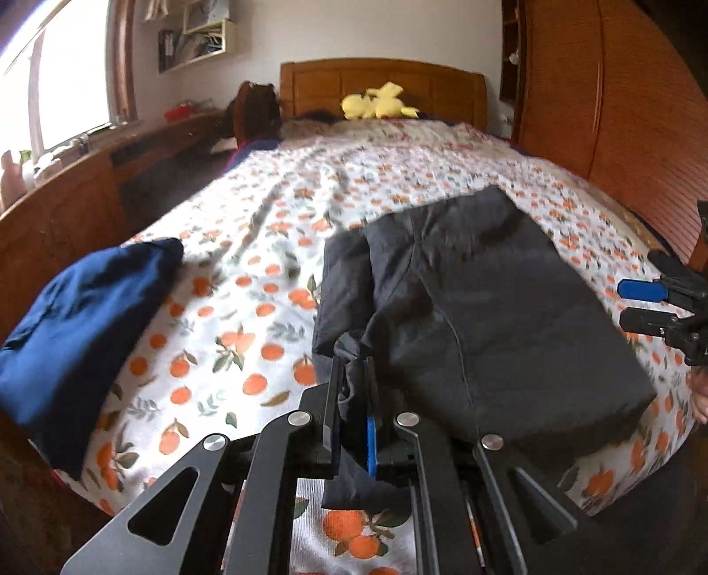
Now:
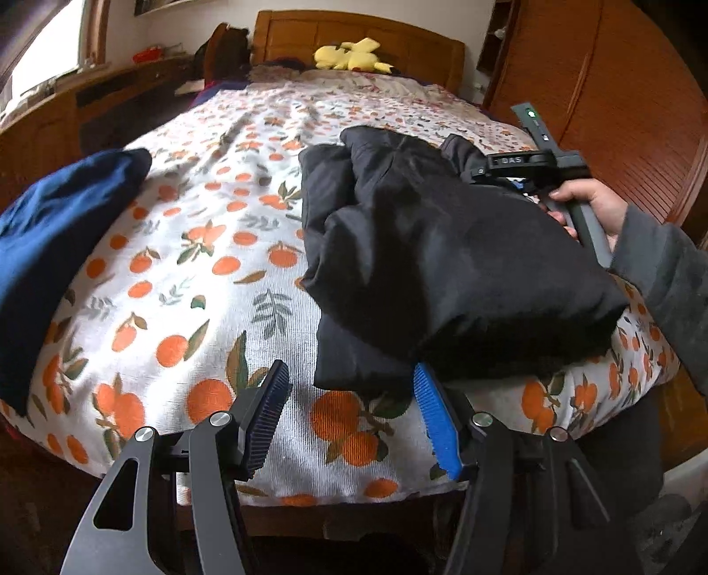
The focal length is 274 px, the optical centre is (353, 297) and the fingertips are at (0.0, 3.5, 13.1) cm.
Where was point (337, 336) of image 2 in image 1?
[340, 465]
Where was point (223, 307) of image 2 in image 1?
[252, 428]
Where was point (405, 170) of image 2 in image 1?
[422, 270]
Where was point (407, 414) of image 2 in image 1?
[406, 524]
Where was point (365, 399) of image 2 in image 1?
[369, 514]
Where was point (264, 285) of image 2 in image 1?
[288, 406]
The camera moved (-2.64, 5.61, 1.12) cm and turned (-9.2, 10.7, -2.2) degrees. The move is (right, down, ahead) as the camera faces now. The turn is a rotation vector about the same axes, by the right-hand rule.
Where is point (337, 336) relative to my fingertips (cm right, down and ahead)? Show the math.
Match in image 1: (340, 465)
Lens distortion: too large to triangulate
Depth ≈ 12.4 cm
Right of the camera = (x − centre x) × depth / focal length = (337 − 353) × 12.4 / 274 = -0.7 cm
Down from the camera = (y − centre y) × depth / focal length = (336 − 297) × 12.4 / 274 = 1.8 cm
From the fingertips = (right, down, depth) − fingertips = (-0.7, 1.8, 12.4) − (0.0, 3.5, 13.1) = (-0.7, -1.7, -0.7) cm
Would the fingertips close on that exact spot? maybe
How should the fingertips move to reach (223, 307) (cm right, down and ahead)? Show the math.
Match in image 1: (252, 428)
Lens distortion: too large to triangulate
Depth ≈ 15.0 cm
Right of the camera ≈ -7.8 cm
Down from the camera ≈ 0.6 cm
From the fingertips = (right, down, depth) − fingertips = (-7.8, 0.6, 15.0) − (0.0, 3.5, 13.1) = (-7.8, -2.9, 1.9) cm
Would the fingertips close on that exact spot? no
